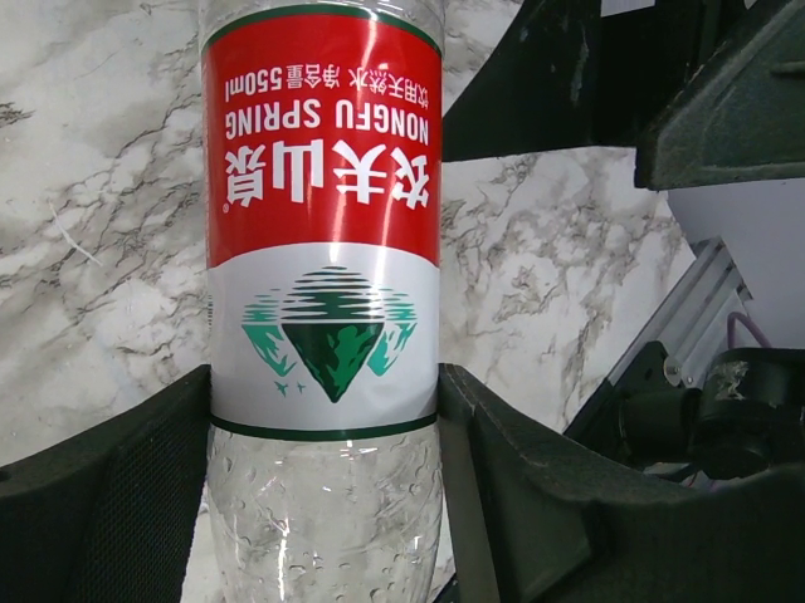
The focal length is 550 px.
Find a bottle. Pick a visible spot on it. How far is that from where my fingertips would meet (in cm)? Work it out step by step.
Where the fingertips would meet: at (325, 376), depth ~ 14.9 cm
Bottle: at (322, 74), depth ~ 11.3 cm
Forward = object depth - fingertip depth = 11.3 - 14.9 = -3.6 cm
Right of the fingertips ~ 0.1 cm
Down from the fingertips ~ -6.7 cm
Distance = sqrt(forward**2 + right**2 + down**2) = sqrt((-3.6)**2 + 0.1**2 + (-6.7)**2) = 7.6 cm
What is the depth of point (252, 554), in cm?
11.9
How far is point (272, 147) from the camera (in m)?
0.115
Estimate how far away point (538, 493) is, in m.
0.070
